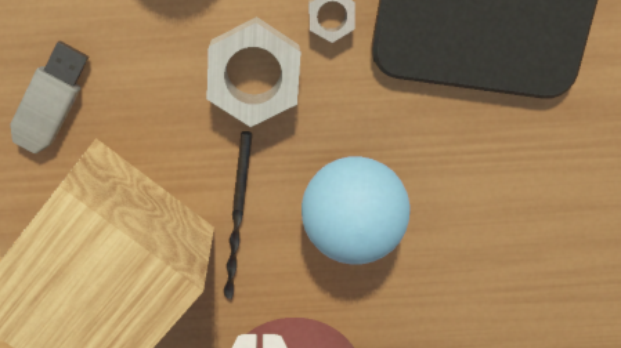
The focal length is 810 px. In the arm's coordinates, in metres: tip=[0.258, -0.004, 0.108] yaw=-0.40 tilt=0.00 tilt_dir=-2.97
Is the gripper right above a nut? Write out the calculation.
Nut: pixel (253, 102)
Spot straight below the gripper: (264, 108)
Error right in the image: about -0.004 m
Error up in the image: about 0.001 m
Image right, in the arm's axes = (cos(yaw), sin(yaw)) = (cos(-0.40), sin(-0.40)) = (0.921, -0.389)
Image up, in the arm's axes = (-sin(yaw), cos(yaw)) = (0.389, 0.921)
Move = error right * image right + error up * image up = -0.004 * (0.921, -0.389) + 0.001 * (0.389, 0.921) = (-0.003, 0.002) m
Goal = tip + move = (0.258, -0.004) + (-0.003, 0.002) = (0.255, -0.002) m
Length of the move = sqrt((-0.003)^2 + 0.002^2) = 0.004 m
Lined up (within 0.02 m)? 0.004 < 0.02, so yes
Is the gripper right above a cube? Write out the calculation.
Cube: pixel (97, 275)
Spot straight below the gripper: (264, 108)
Error right in the image: about -0.053 m
Error up in the image: about -0.047 m
Image right, in the arm's axes = (cos(yaw), sin(yaw)) = (cos(-0.40), sin(-0.40)) = (0.921, -0.389)
Image up, in the arm's axes = (-sin(yaw), cos(yaw)) = (0.389, 0.921)
Move = error right * image right + error up * image up = -0.053 * (0.921, -0.389) + (-0.047) * (0.389, 0.921) = (-0.067, -0.023) m
Goal = tip + move = (0.258, -0.004) + (-0.067, -0.023) = (0.191, -0.027) m
Length of the move = sqrt((-0.067)^2 + (-0.023)^2) = 0.071 m
Lined up (within 0.02 m)? 0.071 >= 0.02, so no
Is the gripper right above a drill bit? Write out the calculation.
Drill bit: pixel (238, 207)
Spot straight below the gripper: (264, 108)
Error right in the image: about -0.009 m
Error up in the image: about -0.043 m
Image right, in the arm's axes = (cos(yaw), sin(yaw)) = (cos(-0.40), sin(-0.40)) = (0.921, -0.389)
Image up, in the arm's axes = (-sin(yaw), cos(yaw)) = (0.389, 0.921)
Move = error right * image right + error up * image up = -0.009 * (0.921, -0.389) + (-0.043) * (0.389, 0.921) = (-0.025, -0.036) m
Goal = tip + move = (0.258, -0.004) + (-0.025, -0.036) = (0.233, -0.040) m
Length of the move = sqrt((-0.025)^2 + (-0.036)^2) = 0.044 m
Lined up (within 0.02 m)? 0.044 >= 0.02, so no
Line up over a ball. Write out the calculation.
Ball: pixel (356, 210)
Spot straight below the gripper: (264, 108)
Error right in the image: about 0.033 m
Error up in the image: about -0.031 m
Image right, in the arm's axes = (cos(yaw), sin(yaw)) = (cos(-0.40), sin(-0.40)) = (0.921, -0.389)
Image up, in the arm's axes = (-sin(yaw), cos(yaw)) = (0.389, 0.921)
Move = error right * image right + error up * image up = 0.033 * (0.921, -0.389) + (-0.031) * (0.389, 0.921) = (0.018, -0.041) m
Goal = tip + move = (0.258, -0.004) + (0.018, -0.041) = (0.276, -0.045) m
Length of the move = sqrt(0.018^2 + (-0.041)^2) = 0.045 m
Lined up to begin with (within 0.02 m)? 0.045 >= 0.02, so no
